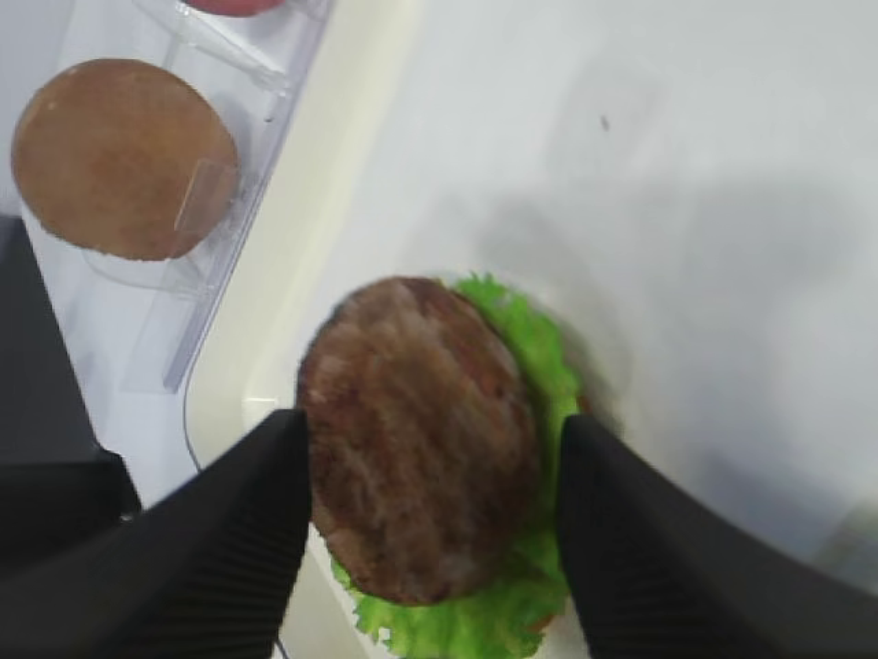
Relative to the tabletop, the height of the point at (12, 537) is 52 millimeters.
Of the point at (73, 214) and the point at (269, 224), the point at (73, 214) is higher.
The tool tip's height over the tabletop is 75 millimeters.
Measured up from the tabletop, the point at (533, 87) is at 0 millimeters.
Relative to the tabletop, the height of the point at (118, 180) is 55 millimeters.
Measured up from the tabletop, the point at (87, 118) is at 73 millimeters.
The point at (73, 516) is 20 millimeters above the tabletop.
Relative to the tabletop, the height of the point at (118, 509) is 0 millimeters.
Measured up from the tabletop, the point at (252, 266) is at 18 millimeters.
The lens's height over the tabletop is 162 millimeters.
